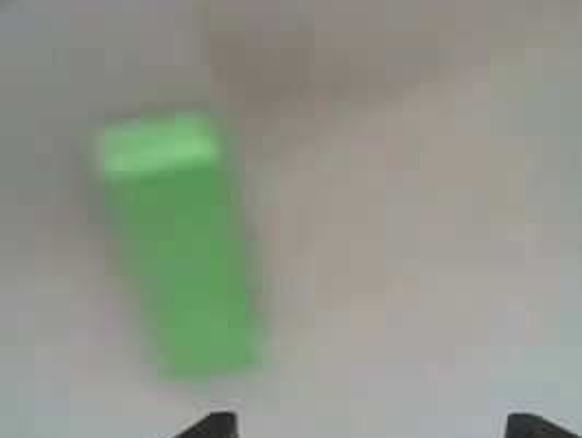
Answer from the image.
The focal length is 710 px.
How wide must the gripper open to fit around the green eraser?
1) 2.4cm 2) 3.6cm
1) 2.4cm
